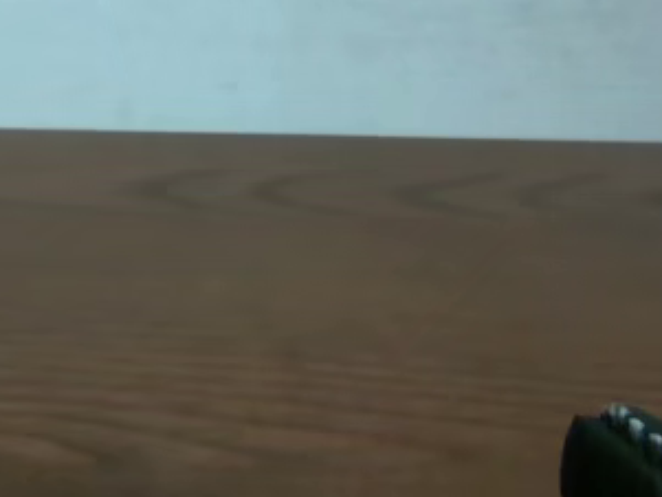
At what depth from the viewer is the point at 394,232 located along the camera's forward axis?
50.9 cm

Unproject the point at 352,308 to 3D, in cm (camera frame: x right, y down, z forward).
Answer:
(1.1, 3.5, 43.3)

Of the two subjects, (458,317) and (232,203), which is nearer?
(458,317)

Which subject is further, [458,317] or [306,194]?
[306,194]

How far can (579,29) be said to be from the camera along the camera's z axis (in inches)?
24.20

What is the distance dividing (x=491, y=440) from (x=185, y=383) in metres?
0.15

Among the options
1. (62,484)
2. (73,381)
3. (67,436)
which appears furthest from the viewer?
(73,381)

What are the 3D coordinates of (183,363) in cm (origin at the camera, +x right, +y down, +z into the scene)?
(-7.9, 6.1, 37.6)

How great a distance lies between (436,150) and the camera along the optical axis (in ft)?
2.06

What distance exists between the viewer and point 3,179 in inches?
20.11

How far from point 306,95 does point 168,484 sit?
0.38 m

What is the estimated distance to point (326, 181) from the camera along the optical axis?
0.56m

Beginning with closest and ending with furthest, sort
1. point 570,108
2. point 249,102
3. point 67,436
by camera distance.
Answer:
point 67,436 < point 249,102 < point 570,108

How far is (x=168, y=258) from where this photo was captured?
45.1cm

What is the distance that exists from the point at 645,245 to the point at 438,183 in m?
0.15

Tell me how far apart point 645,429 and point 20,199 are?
1.581ft

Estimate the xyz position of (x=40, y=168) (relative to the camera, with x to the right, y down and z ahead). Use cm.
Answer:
(-22.7, -6.2, 53.2)

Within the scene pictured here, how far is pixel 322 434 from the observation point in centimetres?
34.9

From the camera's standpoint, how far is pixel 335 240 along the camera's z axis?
0.49 m

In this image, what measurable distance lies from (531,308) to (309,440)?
17.6 centimetres

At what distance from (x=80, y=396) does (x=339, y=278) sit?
0.18 m

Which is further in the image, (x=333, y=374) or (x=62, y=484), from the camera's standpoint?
(x=333, y=374)

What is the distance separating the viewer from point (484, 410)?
0.38m
